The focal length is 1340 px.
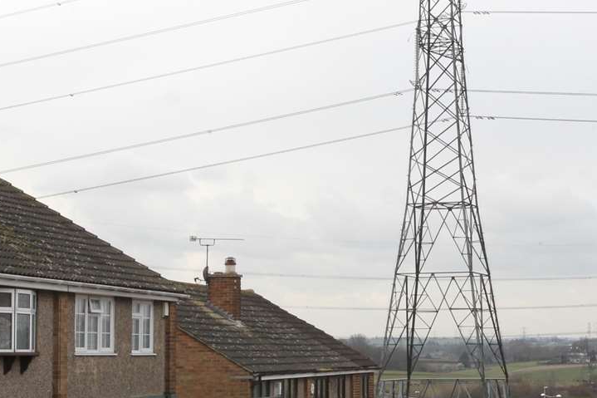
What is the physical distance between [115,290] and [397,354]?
64.3 feet

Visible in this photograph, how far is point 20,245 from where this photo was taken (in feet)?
85.1

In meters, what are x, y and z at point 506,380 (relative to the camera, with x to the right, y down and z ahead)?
(6.32, 5.52, 40.48)

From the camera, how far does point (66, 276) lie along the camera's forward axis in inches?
1009

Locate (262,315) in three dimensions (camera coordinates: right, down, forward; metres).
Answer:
(-1.18, 3.87, 44.75)

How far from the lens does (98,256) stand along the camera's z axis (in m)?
29.3

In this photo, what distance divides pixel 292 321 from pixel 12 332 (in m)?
23.9

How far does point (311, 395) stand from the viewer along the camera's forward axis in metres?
41.4

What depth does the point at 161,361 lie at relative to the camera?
98.6 ft

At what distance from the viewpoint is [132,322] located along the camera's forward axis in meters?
28.7

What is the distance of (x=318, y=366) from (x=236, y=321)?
10.1ft

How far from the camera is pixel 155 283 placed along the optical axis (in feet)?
99.0

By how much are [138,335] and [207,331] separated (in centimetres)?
853

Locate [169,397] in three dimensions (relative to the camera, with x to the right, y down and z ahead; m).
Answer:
(-2.83, 4.37, 29.66)

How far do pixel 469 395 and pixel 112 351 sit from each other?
21.1m

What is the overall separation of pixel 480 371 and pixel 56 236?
15523 millimetres

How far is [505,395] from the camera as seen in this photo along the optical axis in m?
40.9

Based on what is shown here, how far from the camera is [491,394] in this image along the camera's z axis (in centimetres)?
4115
